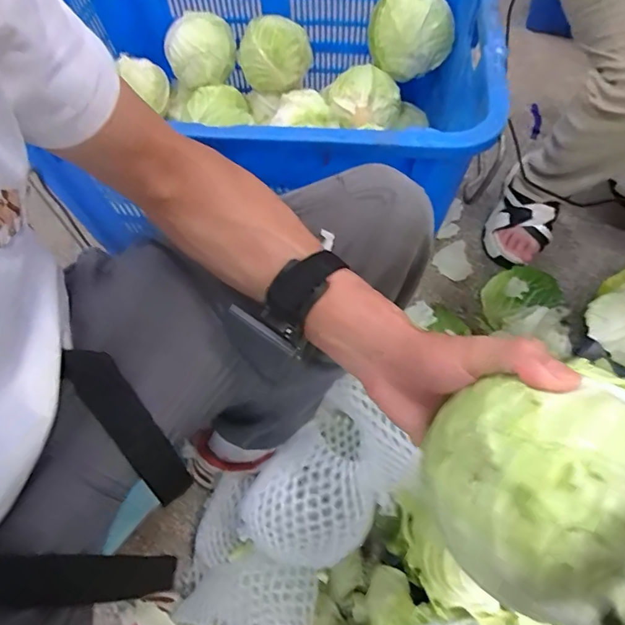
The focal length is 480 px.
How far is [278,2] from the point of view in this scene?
870 millimetres

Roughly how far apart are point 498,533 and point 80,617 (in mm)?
330

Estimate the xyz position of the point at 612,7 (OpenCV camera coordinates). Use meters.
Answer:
(0.327, -0.332, 0.520)

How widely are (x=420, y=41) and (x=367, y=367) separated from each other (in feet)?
2.060

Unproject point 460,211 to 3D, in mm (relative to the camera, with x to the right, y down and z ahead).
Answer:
(289, -198, 933)

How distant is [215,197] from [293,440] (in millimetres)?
290

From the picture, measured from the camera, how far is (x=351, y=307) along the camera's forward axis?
1.091 ft

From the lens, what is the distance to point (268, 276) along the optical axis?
1.170ft

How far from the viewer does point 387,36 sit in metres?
0.761

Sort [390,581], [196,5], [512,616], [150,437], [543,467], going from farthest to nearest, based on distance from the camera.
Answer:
[196,5] > [390,581] > [512,616] > [150,437] > [543,467]

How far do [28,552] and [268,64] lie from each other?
782 mm

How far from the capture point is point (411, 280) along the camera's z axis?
0.432 meters

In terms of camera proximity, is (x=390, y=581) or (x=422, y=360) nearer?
(x=422, y=360)

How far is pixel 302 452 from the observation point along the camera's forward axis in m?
0.516

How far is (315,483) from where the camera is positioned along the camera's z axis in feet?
1.637

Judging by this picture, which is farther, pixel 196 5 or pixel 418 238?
pixel 196 5

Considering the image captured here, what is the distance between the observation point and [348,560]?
61.9cm

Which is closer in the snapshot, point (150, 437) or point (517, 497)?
point (517, 497)

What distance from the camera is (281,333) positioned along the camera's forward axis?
355 mm

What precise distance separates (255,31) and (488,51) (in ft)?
1.385

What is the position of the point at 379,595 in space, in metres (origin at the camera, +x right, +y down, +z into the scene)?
(0.074, 0.314, 0.528)

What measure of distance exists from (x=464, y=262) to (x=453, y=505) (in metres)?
0.695

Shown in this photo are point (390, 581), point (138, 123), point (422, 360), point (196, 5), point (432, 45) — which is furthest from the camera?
point (196, 5)
